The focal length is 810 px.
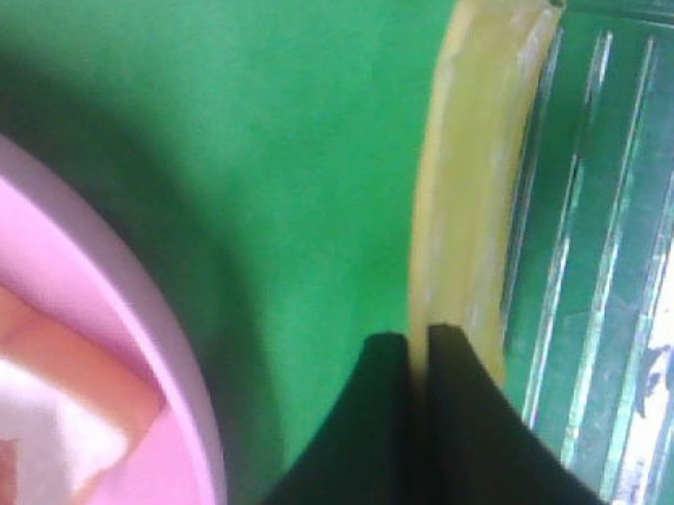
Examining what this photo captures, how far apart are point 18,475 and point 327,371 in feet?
0.234

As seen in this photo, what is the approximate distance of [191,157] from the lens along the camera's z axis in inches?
7.52

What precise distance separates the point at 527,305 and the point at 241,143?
0.257 feet

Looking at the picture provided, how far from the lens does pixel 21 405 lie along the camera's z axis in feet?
0.615

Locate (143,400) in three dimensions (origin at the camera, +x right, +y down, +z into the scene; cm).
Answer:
(-4.5, 3.4, 19.7)

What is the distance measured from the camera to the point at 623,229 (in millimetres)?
185

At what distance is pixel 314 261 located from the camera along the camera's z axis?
19.5 cm

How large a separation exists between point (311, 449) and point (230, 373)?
0.400 feet

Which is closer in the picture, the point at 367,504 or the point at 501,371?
the point at 367,504

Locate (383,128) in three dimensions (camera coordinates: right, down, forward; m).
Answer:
(0.011, -0.028, 0.182)

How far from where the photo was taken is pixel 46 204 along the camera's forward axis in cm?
16.4

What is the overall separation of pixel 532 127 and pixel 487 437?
0.355 feet

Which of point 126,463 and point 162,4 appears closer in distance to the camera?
point 162,4

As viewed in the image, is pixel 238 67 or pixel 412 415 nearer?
pixel 412 415

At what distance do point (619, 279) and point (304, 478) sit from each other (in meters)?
0.129

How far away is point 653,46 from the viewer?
171 millimetres

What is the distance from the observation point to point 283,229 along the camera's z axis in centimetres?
19.4

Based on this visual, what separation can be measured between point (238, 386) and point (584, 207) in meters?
0.096

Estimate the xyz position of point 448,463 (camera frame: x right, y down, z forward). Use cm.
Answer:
(1.2, 2.2, 8.6)

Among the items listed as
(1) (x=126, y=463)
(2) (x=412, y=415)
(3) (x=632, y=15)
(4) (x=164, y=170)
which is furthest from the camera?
(1) (x=126, y=463)

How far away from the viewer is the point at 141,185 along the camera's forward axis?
19.4cm

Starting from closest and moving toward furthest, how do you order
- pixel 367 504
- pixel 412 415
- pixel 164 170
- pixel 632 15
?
pixel 367 504, pixel 412 415, pixel 632 15, pixel 164 170

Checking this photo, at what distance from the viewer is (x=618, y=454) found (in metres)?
0.202
